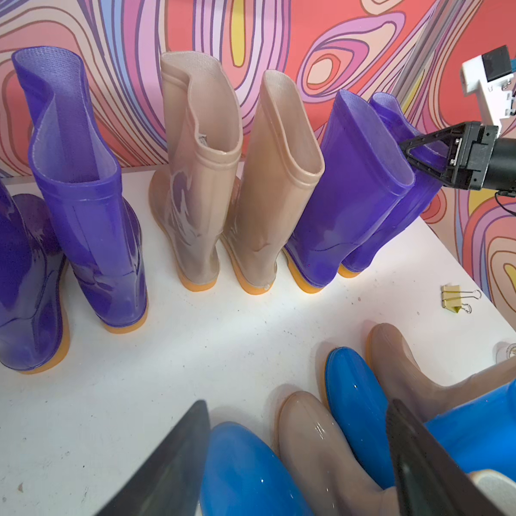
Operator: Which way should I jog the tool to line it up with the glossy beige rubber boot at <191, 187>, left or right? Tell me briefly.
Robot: For the glossy beige rubber boot at <191, 187>, it's left.
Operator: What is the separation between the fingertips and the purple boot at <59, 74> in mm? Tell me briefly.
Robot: I'd put it at 293mm.
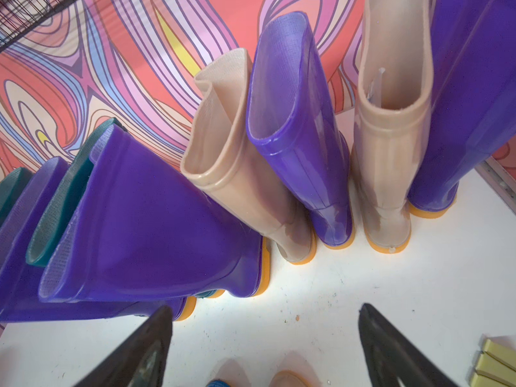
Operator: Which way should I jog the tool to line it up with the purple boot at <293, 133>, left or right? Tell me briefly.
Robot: For the purple boot at <293, 133>, it's right.
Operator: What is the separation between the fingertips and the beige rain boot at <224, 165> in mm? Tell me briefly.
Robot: I'd put it at 89mm.
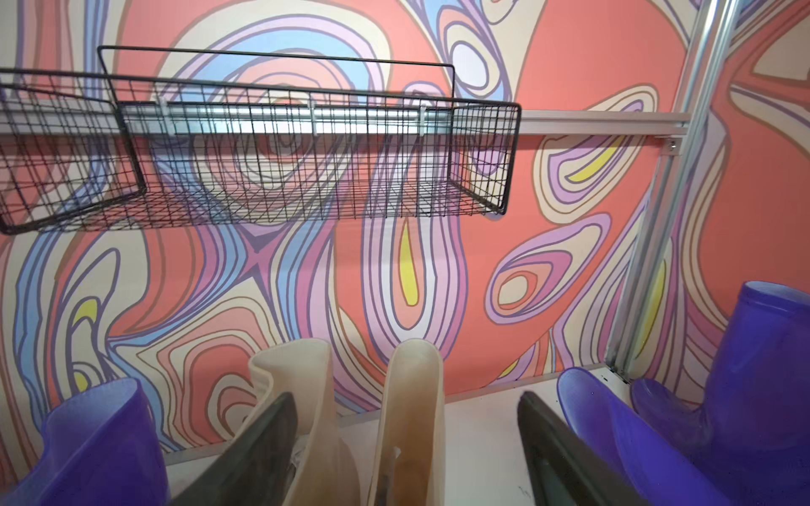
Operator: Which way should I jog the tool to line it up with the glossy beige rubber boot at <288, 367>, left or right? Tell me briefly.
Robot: For the glossy beige rubber boot at <288, 367>, it's left.
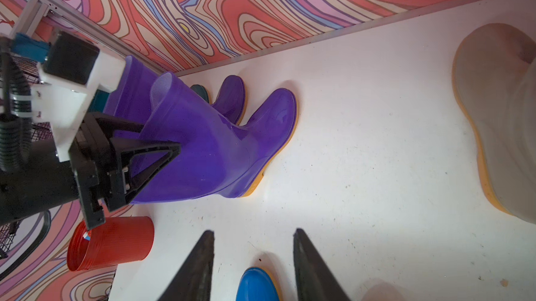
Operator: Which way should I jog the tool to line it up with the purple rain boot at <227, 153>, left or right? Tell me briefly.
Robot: For the purple rain boot at <227, 153>, it's left.
